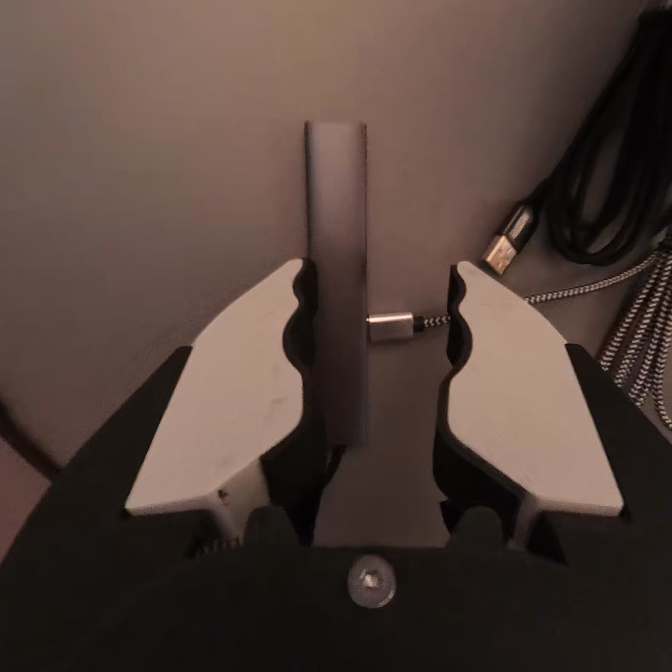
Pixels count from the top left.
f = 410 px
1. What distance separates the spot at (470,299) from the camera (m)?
~0.102 metres
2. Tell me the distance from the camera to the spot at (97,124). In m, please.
~0.135 metres
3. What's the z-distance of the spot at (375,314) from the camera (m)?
~0.165 metres
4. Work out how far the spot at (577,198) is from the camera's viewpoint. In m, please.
~0.153 metres
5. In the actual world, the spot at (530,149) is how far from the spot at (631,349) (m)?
~0.099 metres
